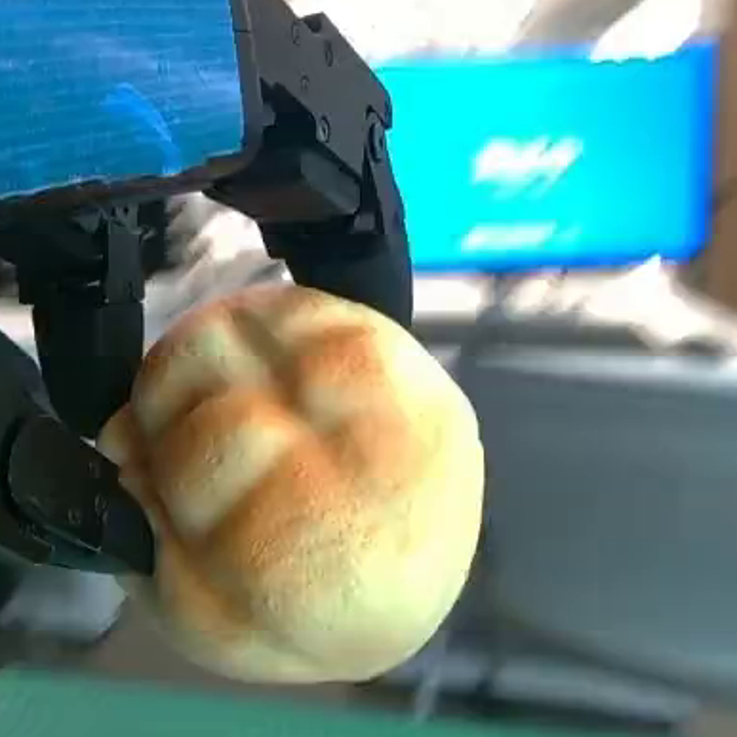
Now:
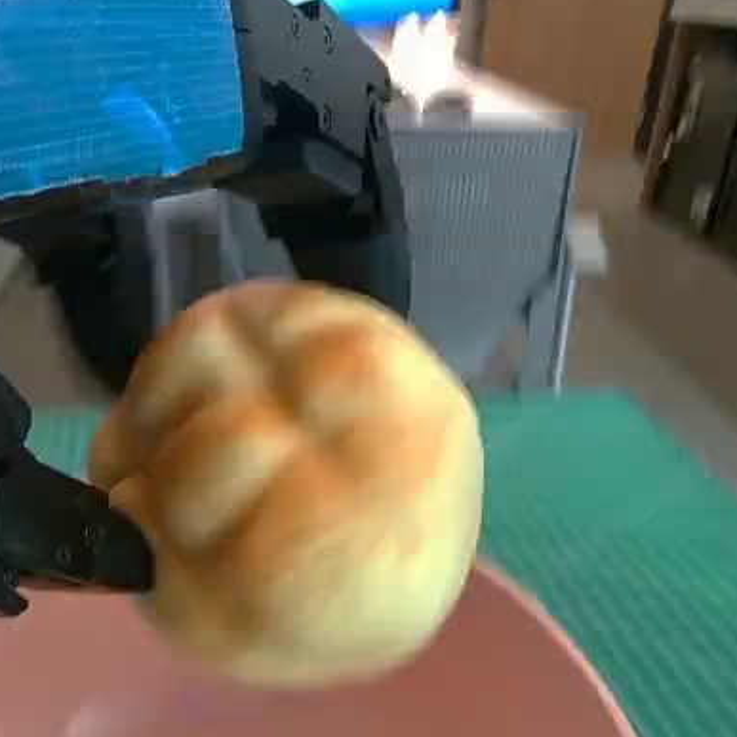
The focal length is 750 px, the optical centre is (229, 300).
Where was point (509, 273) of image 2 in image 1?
out of view
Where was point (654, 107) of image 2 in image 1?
out of view
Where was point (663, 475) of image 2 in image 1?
out of view
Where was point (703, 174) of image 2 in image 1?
out of view
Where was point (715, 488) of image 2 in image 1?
out of view
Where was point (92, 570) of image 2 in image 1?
on the gripper
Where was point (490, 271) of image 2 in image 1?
out of view
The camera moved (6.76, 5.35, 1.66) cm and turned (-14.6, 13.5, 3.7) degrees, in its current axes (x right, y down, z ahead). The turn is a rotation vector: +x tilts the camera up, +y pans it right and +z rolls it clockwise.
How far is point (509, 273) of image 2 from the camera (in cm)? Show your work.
Match in image 1: out of view, so can't triangulate
Estimated depth ≈ 98.1 cm
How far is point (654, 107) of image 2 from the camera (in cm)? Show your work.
Match in image 1: out of view, so can't triangulate
Estimated depth ≈ 284.4 cm
